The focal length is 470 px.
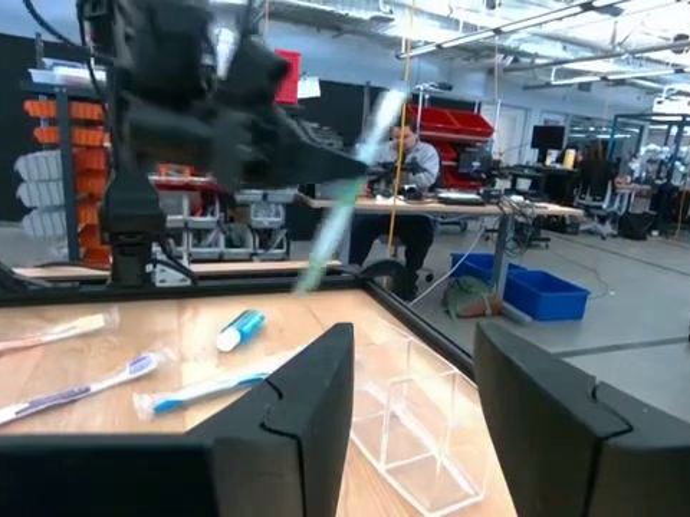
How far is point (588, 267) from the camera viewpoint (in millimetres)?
4344

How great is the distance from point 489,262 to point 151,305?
118.82 inches

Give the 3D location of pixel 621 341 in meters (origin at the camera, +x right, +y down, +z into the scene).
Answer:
(1.686, 0.503, 2.734)

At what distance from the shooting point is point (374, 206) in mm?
2366

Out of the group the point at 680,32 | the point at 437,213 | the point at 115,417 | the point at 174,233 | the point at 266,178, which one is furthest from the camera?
the point at 680,32

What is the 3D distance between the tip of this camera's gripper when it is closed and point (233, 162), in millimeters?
255

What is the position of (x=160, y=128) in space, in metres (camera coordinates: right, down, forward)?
(-0.154, -0.109, 0.396)

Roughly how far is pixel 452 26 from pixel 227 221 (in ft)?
13.147

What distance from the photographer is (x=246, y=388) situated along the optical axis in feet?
1.567

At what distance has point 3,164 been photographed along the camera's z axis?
12.225ft

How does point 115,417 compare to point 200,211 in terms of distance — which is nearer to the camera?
point 115,417

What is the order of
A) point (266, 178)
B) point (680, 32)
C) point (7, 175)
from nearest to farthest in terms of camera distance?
point (266, 178)
point (7, 175)
point (680, 32)

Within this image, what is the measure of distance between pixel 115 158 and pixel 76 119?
87.29 inches

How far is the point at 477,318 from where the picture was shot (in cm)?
301.1

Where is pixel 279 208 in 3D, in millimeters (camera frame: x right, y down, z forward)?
(-328, -251, 2379)

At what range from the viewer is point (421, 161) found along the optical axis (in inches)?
110.77

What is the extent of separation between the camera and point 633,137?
5411mm

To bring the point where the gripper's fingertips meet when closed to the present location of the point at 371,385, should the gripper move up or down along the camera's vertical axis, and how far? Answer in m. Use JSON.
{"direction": "down", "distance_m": 0.117}

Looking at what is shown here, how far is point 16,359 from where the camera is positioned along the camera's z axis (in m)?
0.505

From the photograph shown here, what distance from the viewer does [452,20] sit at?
4.999 metres

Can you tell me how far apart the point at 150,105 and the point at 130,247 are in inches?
13.46

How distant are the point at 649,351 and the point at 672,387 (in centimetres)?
43.6

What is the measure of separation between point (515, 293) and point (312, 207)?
157.5 cm

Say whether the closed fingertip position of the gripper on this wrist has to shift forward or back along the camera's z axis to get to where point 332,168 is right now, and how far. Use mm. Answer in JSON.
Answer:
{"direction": "forward", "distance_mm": 280}

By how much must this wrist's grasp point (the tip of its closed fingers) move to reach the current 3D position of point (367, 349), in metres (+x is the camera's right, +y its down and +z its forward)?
(0.012, 0.094, 0.470)

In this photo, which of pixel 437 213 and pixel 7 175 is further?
pixel 7 175

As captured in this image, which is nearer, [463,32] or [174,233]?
[174,233]
